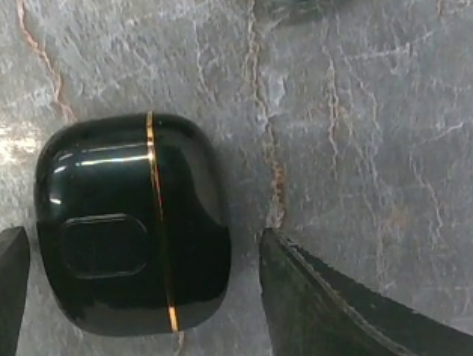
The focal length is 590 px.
Quick check: the glossy black charging case at pixel (131, 210) wider than 60mm?
a: No b: Yes
a
